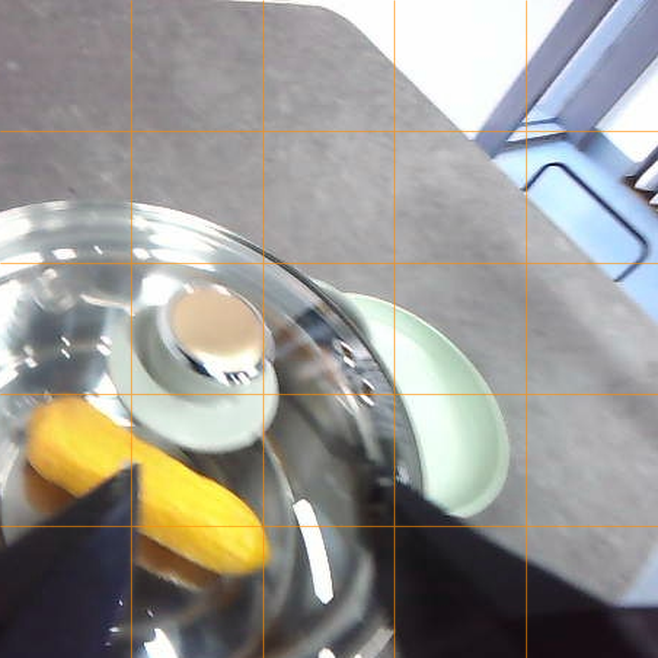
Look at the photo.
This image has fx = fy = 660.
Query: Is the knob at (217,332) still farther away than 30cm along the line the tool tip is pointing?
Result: no
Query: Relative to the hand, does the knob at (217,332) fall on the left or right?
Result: left
